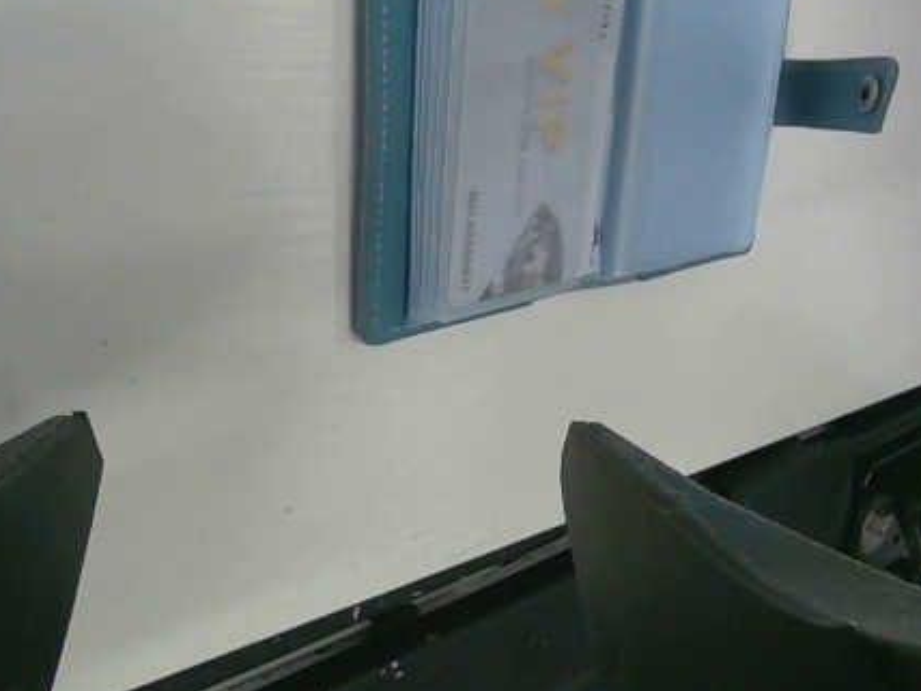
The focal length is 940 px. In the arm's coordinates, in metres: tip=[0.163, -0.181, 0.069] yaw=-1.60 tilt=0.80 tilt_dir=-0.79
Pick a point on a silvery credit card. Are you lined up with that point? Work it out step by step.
Silvery credit card: pixel (541, 41)
Where the gripper would land if lowered vertically: (165, 325)
Error right in the picture ≈ 0.094 m
Error up in the picture ≈ 0.056 m
Picture right, in the arm's axes = (cos(yaw), sin(yaw)) = (cos(-1.60), sin(-1.60)) = (-0.029, -1.000)
Picture up, in the arm's axes = (-sin(yaw), cos(yaw)) = (1.000, -0.029)
Move = error right * picture right + error up * picture up = 0.094 * (-0.029, -1.000) + 0.056 * (1.000, -0.029) = (0.053, -0.096) m
Goal = tip + move = (0.163, -0.181) + (0.053, -0.096) = (0.216, -0.277) m
Length of the move = sqrt(0.053^2 + (-0.096)^2) = 0.110 m
Lined up (within 0.02 m)? 0.110 >= 0.02, so no
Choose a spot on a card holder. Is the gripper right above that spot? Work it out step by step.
Card holder: pixel (713, 85)
Where the gripper would land if lowered vertically: (165, 325)
Error right in the picture ≈ 0.165 m
Error up in the picture ≈ 0.043 m
Picture right, in the arm's axes = (cos(yaw), sin(yaw)) = (cos(-1.60), sin(-1.60)) = (-0.029, -1.000)
Picture up, in the arm's axes = (-sin(yaw), cos(yaw)) = (1.000, -0.029)
Move = error right * picture right + error up * picture up = 0.165 * (-0.029, -1.000) + 0.043 * (1.000, -0.029) = (0.038, -0.166) m
Goal = tip + move = (0.163, -0.181) + (0.038, -0.166) = (0.201, -0.347) m
Length of the move = sqrt(0.038^2 + (-0.166)^2) = 0.170 m
Lined up (within 0.02 m)? 0.170 >= 0.02, so no
